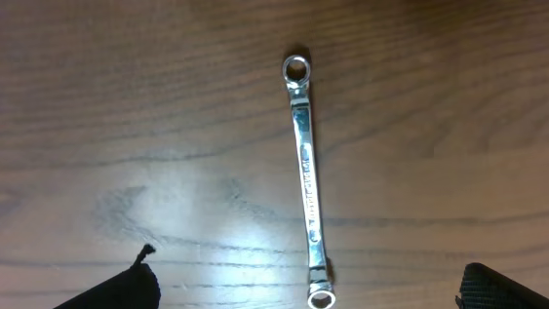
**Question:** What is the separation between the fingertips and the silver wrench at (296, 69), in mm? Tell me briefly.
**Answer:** The Euclidean distance from the gripper fingertips to the silver wrench at (296, 69) is 124 mm.

